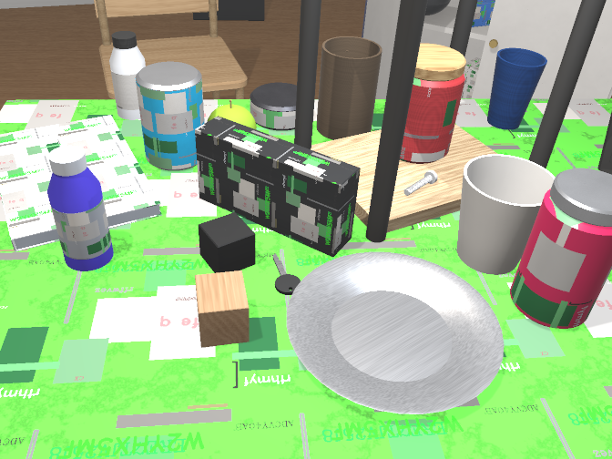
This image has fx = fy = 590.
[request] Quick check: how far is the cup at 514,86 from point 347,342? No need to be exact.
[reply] approx. 19 inches
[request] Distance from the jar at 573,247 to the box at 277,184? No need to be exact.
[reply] approx. 11 inches
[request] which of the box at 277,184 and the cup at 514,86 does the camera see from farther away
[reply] the cup
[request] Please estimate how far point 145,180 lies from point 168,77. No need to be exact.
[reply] approx. 5 inches
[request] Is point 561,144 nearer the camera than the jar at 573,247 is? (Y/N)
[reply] N
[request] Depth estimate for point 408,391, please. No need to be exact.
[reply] approx. 18 inches
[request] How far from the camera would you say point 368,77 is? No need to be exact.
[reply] approx. 29 inches
